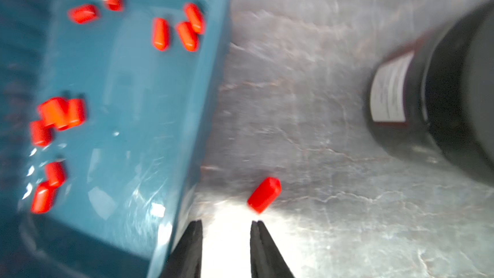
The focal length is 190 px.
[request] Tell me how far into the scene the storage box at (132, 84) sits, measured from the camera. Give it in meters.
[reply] About 0.141 m
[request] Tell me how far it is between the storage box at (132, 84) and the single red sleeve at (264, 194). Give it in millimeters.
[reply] About 116 mm
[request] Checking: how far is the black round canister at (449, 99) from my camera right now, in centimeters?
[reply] About 6.3 cm
